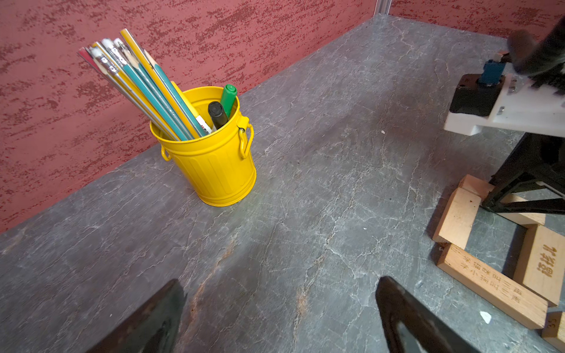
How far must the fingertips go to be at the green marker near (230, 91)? ~18.3 centimetres
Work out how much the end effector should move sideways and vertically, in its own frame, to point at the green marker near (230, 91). left by 5.3 centimetres, up by 6.7 centimetres
